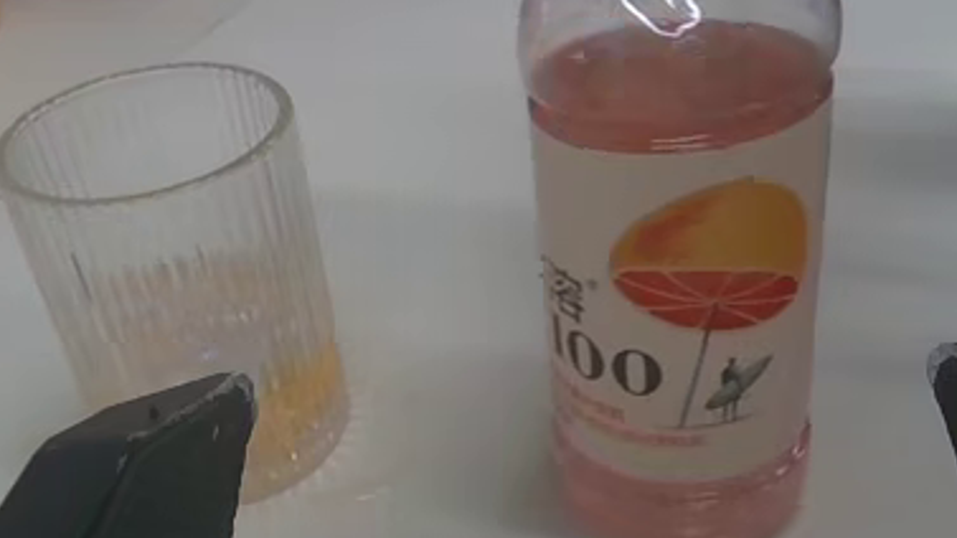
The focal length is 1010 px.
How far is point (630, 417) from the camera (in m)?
0.205
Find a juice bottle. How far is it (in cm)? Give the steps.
Position in the image: (681, 24)
Edge pixels: (534, 128), (828, 128)
Size in the image = 828 - 534 = 294 px
True size ≈ 5.3 cm
Distance from the camera = focal length * true size / size in the image = 1010 * 5.3 / 294 = 18.2 cm
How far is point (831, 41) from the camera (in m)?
0.178
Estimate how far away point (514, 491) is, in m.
0.255
